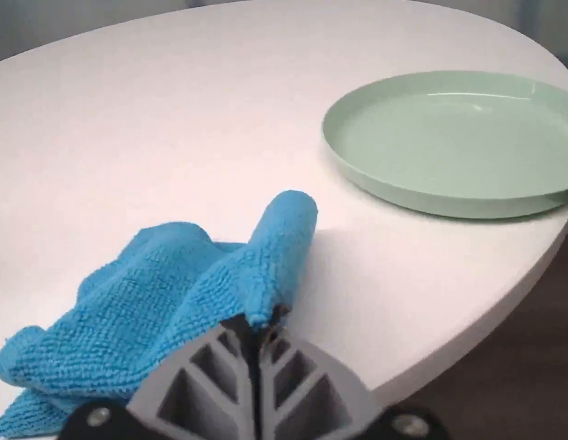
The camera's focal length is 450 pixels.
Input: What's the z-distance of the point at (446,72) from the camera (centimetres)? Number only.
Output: 35.9
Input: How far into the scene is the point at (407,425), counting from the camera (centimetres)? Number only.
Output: 7.4
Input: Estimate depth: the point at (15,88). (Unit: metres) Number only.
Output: 0.564
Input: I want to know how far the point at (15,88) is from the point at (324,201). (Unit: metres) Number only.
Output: 0.521
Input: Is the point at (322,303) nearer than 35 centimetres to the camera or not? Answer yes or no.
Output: Yes
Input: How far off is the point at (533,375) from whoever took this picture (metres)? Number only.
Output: 0.927
